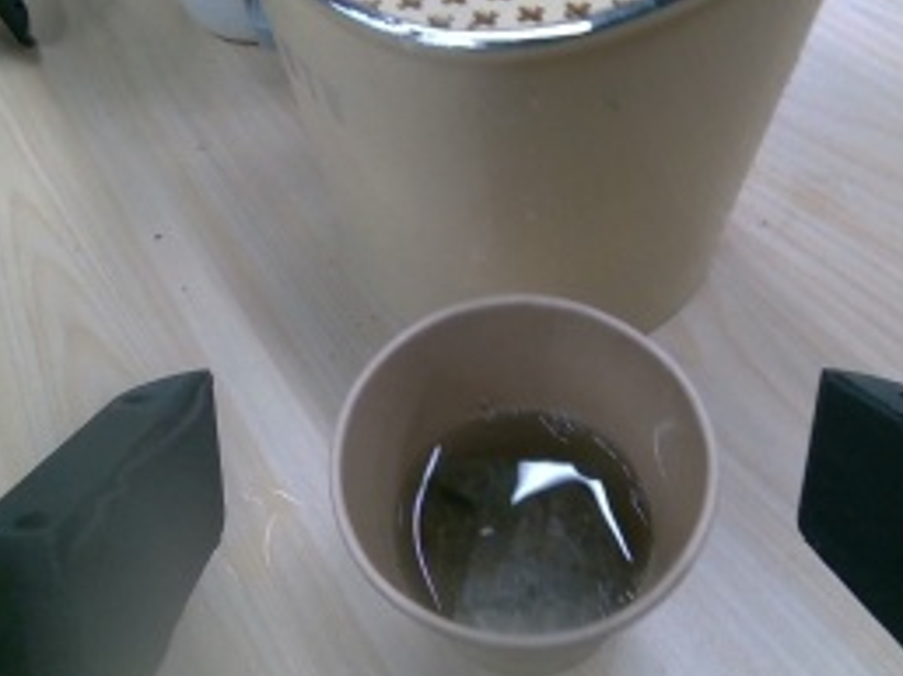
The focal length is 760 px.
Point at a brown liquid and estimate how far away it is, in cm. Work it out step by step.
Position in the image: (523, 520)
Edges: (400, 521), (649, 521)
Size in pixels = 649 − 400 = 249 px
Actual size ≈ 5.8 cm
Depth = focal length × actual size / size in pixels = 760 × 5.8 / 249 = 17.7 cm
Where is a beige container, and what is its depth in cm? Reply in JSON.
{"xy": [533, 120], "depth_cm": 15.5}
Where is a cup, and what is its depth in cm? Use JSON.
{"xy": [512, 352], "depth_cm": 17.5}
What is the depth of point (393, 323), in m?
0.27
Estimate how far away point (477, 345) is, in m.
0.17
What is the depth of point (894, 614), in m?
0.08
